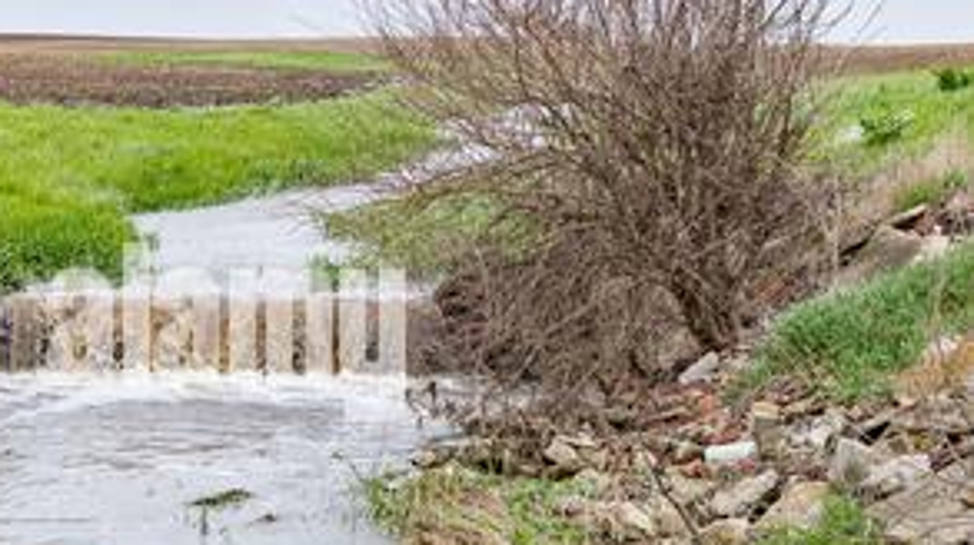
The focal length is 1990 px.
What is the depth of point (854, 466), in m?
9.414
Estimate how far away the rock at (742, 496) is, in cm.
978.1
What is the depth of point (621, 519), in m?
9.523
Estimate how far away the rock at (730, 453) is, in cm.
1064.8
